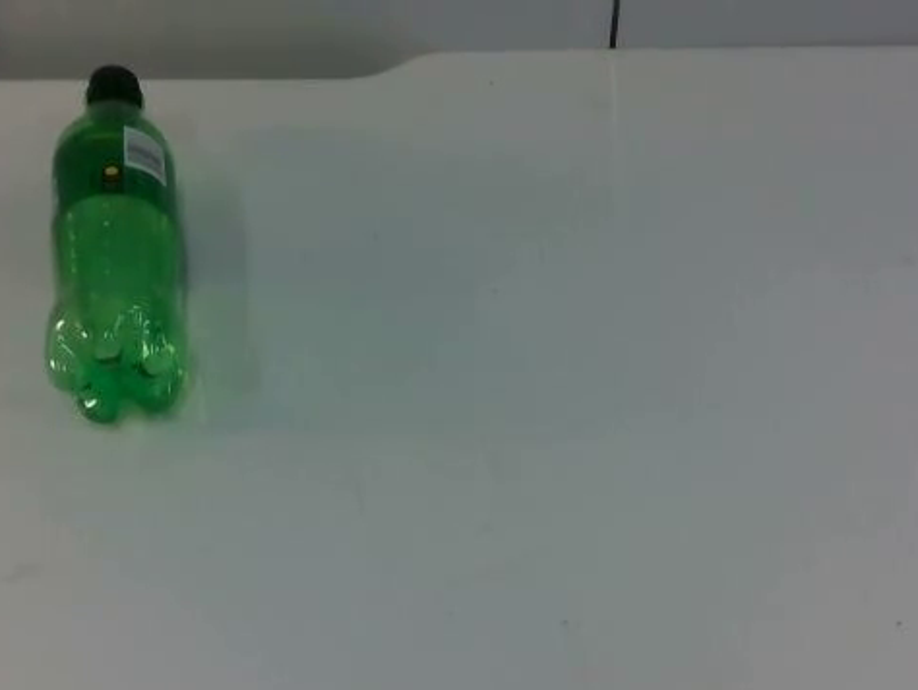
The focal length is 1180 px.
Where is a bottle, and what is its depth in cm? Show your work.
Location: (117, 340)
Edges: (55, 244), (183, 244)
Span in the image = 183 - 55 = 128 px
Real span: about 6.1 cm
Depth = focal length * real span / span in the image = 1180 * 6.1 / 128 = 56.2 cm
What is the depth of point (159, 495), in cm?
51.9
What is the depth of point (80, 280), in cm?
53.1
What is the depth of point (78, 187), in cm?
57.0
